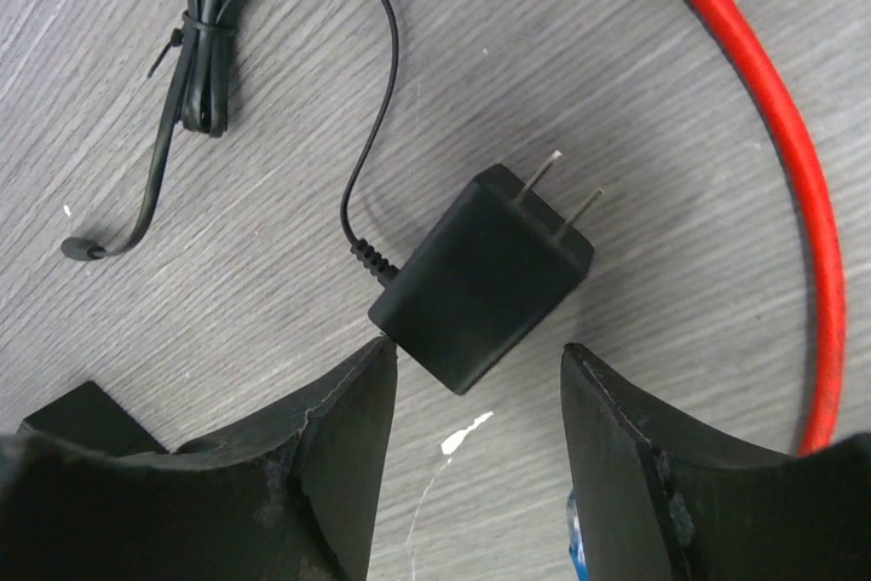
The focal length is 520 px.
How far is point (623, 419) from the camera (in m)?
0.088
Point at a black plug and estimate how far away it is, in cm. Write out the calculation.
Position in the image: (501, 260)
Endpoints: (410, 355), (548, 207)
Apparent span = √((548 - 410)² + (355 - 207)²) = 202 px
Actual span ≈ 5.3 cm
Depth = focal length · actual span / apparent span = 520 · 5.3 / 202 = 13.6 cm
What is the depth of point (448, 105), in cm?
13.8
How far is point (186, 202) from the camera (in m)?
0.173
